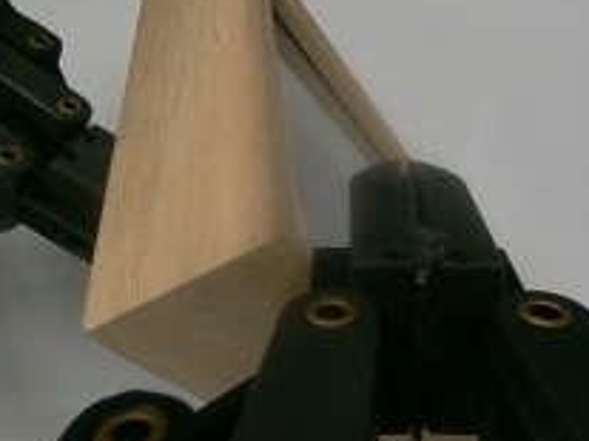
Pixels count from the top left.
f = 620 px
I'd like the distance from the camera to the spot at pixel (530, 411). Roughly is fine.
roughly 61 mm

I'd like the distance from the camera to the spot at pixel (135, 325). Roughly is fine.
roughly 87 mm

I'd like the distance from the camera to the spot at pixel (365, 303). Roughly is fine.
roughly 74 mm

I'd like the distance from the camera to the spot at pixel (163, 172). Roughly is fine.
roughly 100 mm

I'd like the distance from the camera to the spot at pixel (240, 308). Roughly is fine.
roughly 86 mm

